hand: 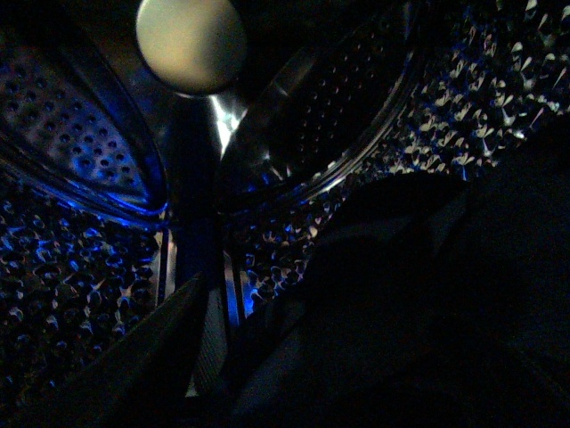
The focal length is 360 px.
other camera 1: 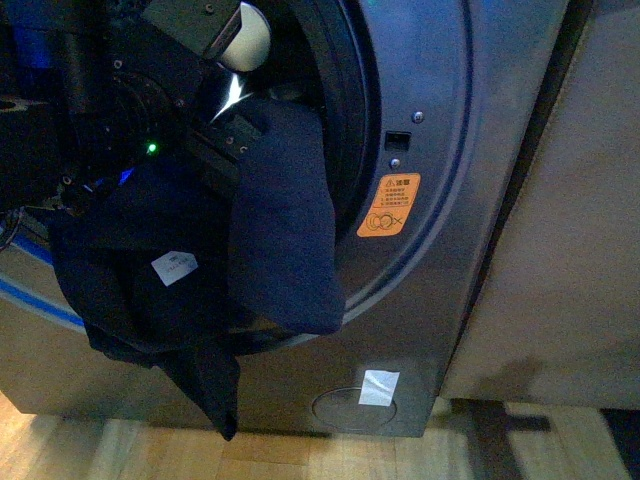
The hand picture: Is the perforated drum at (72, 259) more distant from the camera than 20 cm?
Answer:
Yes
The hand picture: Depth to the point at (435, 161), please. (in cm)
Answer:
37.0
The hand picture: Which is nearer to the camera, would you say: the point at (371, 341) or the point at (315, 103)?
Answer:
point at (371, 341)
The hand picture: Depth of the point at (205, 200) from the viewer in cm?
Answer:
47.0
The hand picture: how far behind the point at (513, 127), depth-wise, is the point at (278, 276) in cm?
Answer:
12.8
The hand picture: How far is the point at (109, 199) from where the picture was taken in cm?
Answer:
44.1
